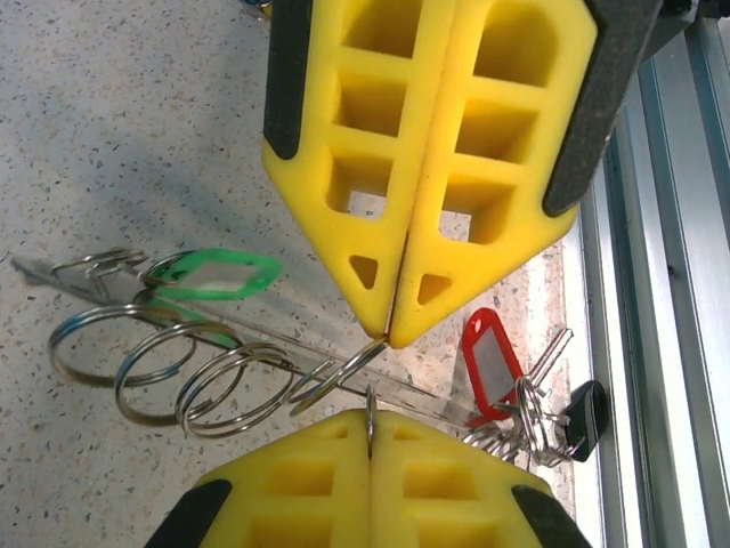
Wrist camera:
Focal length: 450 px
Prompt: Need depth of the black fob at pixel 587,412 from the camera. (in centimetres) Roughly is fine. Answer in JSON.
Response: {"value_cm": 18}

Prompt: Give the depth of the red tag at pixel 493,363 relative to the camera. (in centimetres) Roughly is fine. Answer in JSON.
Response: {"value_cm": 18}

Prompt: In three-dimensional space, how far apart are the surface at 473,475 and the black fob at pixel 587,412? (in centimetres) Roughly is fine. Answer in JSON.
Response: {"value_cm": 13}

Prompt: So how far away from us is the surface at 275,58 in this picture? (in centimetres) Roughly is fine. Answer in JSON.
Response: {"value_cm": 6}

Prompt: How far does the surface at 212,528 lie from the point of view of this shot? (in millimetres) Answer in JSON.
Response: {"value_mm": 54}

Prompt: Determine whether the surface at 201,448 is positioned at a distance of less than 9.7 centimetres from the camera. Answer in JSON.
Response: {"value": false}

